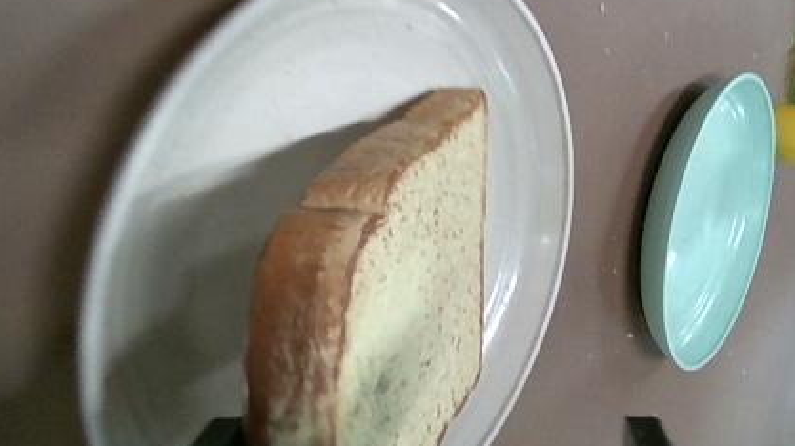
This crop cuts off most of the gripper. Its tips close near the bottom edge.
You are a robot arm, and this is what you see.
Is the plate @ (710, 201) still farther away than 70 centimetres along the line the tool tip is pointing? no
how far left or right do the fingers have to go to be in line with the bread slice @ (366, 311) left by 1.4 centimetres
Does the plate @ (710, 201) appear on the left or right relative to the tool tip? right
